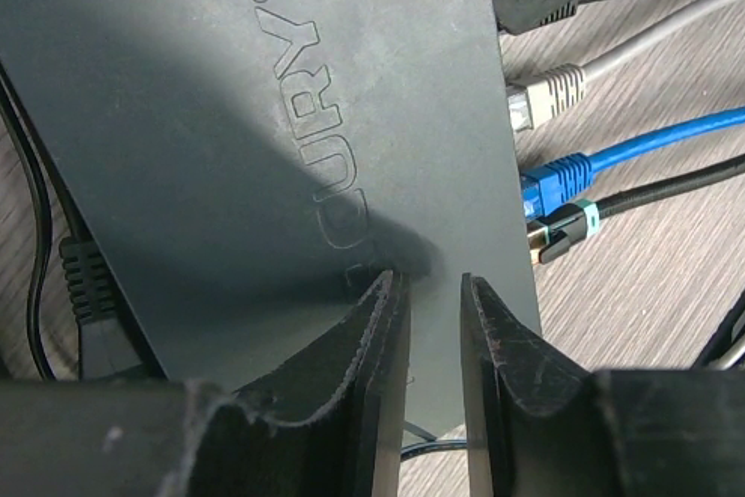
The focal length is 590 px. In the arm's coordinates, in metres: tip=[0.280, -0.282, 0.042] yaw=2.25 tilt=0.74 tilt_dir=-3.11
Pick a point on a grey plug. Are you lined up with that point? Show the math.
Grey plug: at (541, 95)
Where the gripper would land, going straight down: (424, 278)
Offset right in the picture ≈ 0.036 m
Offset up in the picture ≈ 0.045 m
Picture right, in the arm's axes = (cos(yaw), sin(yaw)) = (cos(2.25), sin(2.25)) = (-0.628, 0.778)
Picture up, in the arm's axes = (-sin(yaw), cos(yaw)) = (-0.778, -0.628)
Move = offset right × picture right + offset up × picture up = 0.036 × (-0.628, 0.778) + 0.045 × (-0.778, -0.628) = (-0.058, 0.000) m
Target = tip + move = (0.280, -0.282) + (-0.058, 0.000) = (0.222, -0.282) m
Length of the move = √((-0.058)² + 0.000²) = 0.058 m
Lined up (within 0.02 m)? 0.058 ≥ 0.02, so no
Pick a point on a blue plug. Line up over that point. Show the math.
Blue plug: at (556, 181)
Where the gripper would land, going straight down: (424, 278)
Offset right in the picture ≈ 0.048 m
Offset up in the picture ≈ 0.018 m
Picture right, in the arm's axes = (cos(yaw), sin(yaw)) = (cos(2.25), sin(2.25)) = (-0.628, 0.778)
Picture up, in the arm's axes = (-sin(yaw), cos(yaw)) = (-0.778, -0.628)
Move = offset right × picture right + offset up × picture up = 0.048 × (-0.628, 0.778) + 0.018 × (-0.778, -0.628) = (-0.044, 0.026) m
Target = tip + move = (0.280, -0.282) + (-0.044, 0.026) = (0.236, -0.256) m
Length of the move = √((-0.044)² + 0.026²) = 0.051 m
Lined up before moving (within 0.02 m)? 0.051 ≥ 0.02, so no
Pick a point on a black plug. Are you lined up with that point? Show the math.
Black plug: at (563, 226)
Where the gripper would land, going straight down: (424, 278)
Offset right in the picture ≈ 0.047 m
Offset up in the picture ≈ 0.006 m
Picture right, in the arm's axes = (cos(yaw), sin(yaw)) = (cos(2.25), sin(2.25)) = (-0.628, 0.778)
Picture up, in the arm's axes = (-sin(yaw), cos(yaw)) = (-0.778, -0.628)
Move = offset right × picture right + offset up × picture up = 0.047 × (-0.628, 0.778) + 0.006 × (-0.778, -0.628) = (-0.034, 0.033) m
Target = tip + move = (0.280, -0.282) + (-0.034, 0.033) = (0.246, -0.249) m
Length of the move = √((-0.034)² + 0.033²) = 0.047 m
Lined up (within 0.02 m)? 0.047 ≥ 0.02, so no
